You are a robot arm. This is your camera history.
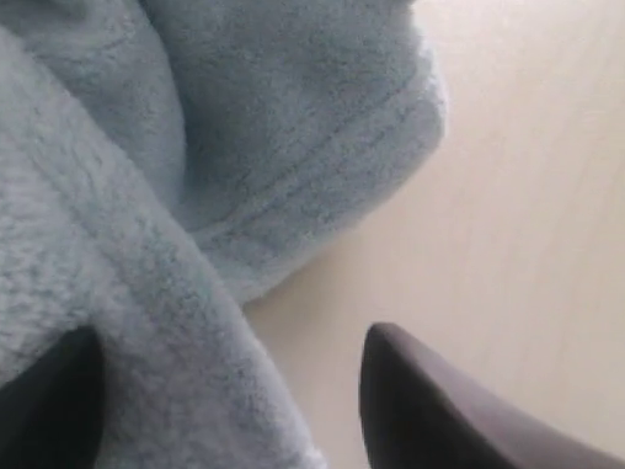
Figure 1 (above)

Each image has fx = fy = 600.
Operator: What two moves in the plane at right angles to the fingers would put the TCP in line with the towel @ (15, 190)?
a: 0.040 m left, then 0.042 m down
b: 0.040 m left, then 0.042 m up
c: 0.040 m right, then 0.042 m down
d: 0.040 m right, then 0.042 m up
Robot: b
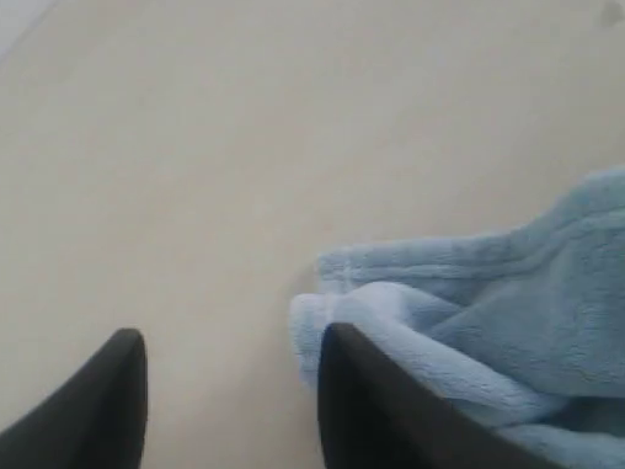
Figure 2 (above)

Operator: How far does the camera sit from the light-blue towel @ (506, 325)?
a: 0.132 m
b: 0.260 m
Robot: b
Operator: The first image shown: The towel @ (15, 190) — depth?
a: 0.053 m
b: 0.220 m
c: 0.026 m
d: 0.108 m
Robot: d
